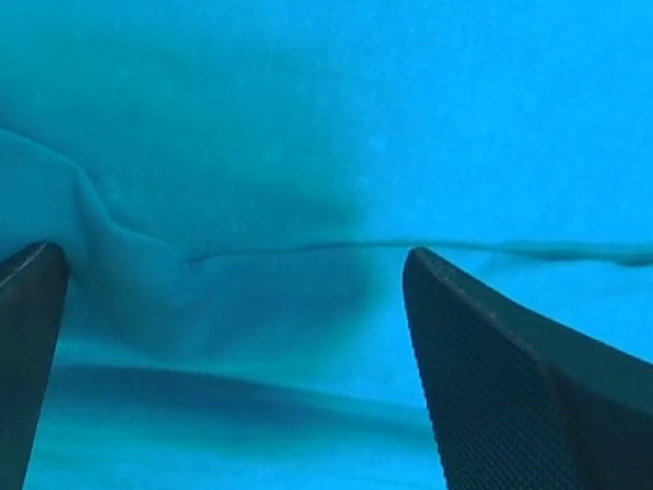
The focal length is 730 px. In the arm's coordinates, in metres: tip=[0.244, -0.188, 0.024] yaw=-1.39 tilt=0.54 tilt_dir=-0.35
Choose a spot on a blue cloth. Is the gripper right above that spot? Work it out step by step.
Blue cloth: at (234, 12)
Where the gripper would land: (213, 238)
Offset right in the image ≈ 0.004 m
Offset up in the image ≈ 0.049 m
Image right, in the arm's axes = (cos(yaw), sin(yaw)) = (cos(-1.39), sin(-1.39)) = (0.180, -0.984)
Image up, in the arm's axes = (-sin(yaw), cos(yaw)) = (0.984, 0.180)
Move = offset right × image right + offset up × image up = 0.004 × (0.180, -0.984) + 0.049 × (0.984, 0.180) = (0.049, 0.005) m
Target = tip + move = (0.244, -0.188) + (0.049, 0.005) = (0.293, -0.183) m
Length of the move = √(0.049² + 0.005²) = 0.049 m
Lined up (within 0.02 m)? 0.049 ≥ 0.02, so no
